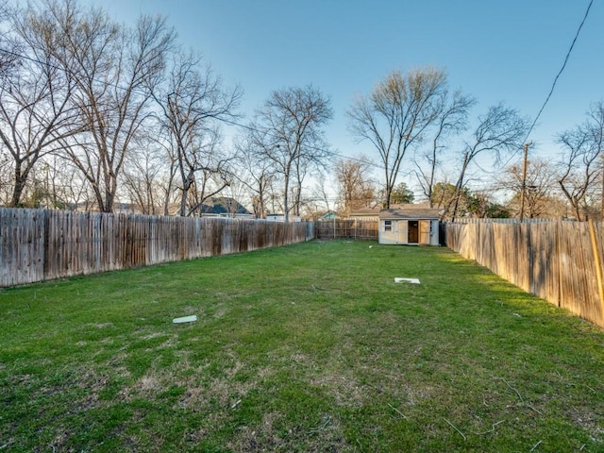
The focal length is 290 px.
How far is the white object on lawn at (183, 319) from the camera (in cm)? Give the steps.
Endpoints: (172, 322), (197, 317)
Actual size ≈ 33.4 cm
Size in the image = sqrt((197 - 172)^2 + (322 - 317)^2) = 25 px
Distance = focal length * actual size / size in the image = 290 * 33.4 / 25 = 387.4 cm
